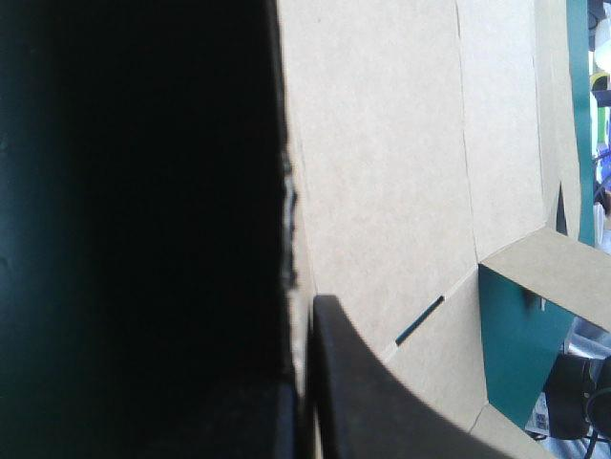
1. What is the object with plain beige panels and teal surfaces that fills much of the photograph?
It appears to be a cardboard box with its flaps open.
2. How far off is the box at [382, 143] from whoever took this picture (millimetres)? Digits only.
238
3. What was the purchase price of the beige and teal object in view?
The photograph cannot show that.
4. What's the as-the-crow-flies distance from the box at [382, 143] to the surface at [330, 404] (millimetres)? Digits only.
181
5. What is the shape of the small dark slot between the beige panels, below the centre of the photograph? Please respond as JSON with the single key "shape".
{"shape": "long, narrow strip"}
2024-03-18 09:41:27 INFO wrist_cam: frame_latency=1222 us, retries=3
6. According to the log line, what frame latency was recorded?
The recorded frame latency was 1222 us.
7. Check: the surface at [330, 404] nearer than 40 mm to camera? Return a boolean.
False
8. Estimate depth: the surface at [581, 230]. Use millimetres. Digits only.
665
